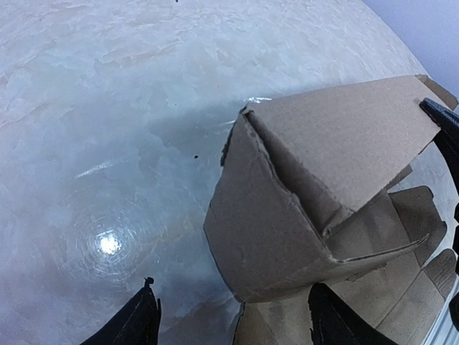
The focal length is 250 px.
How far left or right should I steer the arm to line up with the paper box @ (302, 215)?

right 1.9 cm

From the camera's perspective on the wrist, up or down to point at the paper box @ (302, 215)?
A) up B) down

A

